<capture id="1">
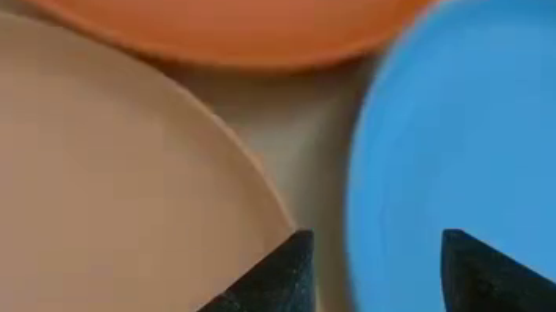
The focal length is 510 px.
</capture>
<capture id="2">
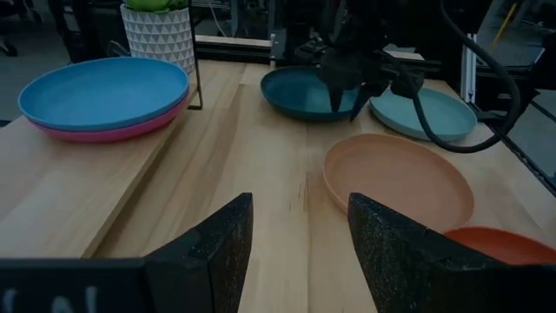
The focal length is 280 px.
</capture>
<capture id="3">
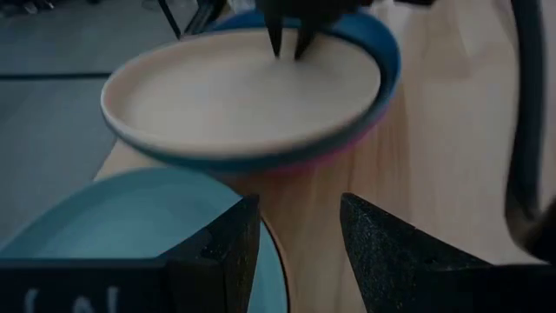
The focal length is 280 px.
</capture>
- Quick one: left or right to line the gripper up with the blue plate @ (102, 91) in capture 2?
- Left.
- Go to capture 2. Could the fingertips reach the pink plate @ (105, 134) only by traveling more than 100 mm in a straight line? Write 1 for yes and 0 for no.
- 1
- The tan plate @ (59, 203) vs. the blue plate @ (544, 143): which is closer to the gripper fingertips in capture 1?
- The tan plate.
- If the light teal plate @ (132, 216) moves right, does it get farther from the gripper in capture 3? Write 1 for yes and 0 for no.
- 0
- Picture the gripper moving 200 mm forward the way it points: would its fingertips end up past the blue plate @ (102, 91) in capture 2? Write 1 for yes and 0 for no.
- 0
